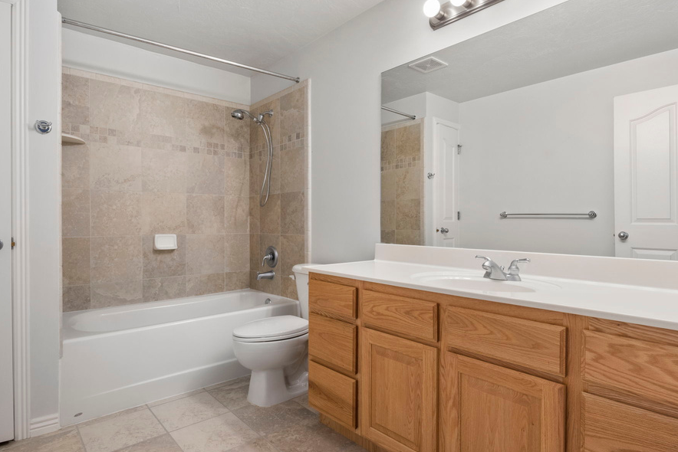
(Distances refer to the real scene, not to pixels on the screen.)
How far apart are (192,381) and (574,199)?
2260 millimetres

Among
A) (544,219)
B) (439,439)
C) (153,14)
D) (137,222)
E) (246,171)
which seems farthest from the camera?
(246,171)

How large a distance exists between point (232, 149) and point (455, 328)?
2.66m

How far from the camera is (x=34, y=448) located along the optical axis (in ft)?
5.68

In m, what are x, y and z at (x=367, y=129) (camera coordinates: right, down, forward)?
(0.17, -0.57, 2.33)

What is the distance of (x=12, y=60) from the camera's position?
5.82 feet

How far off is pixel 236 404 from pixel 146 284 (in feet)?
4.10

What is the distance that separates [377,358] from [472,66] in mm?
1390

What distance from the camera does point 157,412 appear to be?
211cm

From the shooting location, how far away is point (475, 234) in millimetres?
1819

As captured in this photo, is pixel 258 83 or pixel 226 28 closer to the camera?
pixel 226 28

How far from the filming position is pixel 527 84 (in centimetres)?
166

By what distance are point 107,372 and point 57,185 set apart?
102 cm

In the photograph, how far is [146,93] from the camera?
2913 millimetres

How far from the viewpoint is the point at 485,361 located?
3.94ft

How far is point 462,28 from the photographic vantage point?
1866 mm

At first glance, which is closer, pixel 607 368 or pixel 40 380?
pixel 607 368

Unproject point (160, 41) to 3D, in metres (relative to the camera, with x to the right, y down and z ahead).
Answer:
(-1.30, -1.34, 2.84)

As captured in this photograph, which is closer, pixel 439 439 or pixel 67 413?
pixel 439 439

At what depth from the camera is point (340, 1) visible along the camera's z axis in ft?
7.42

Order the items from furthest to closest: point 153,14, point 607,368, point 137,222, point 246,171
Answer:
point 246,171
point 137,222
point 153,14
point 607,368

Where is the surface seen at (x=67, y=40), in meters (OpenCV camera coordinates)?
(-1.80, -1.23, 2.58)

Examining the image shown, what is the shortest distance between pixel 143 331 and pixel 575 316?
2.13m
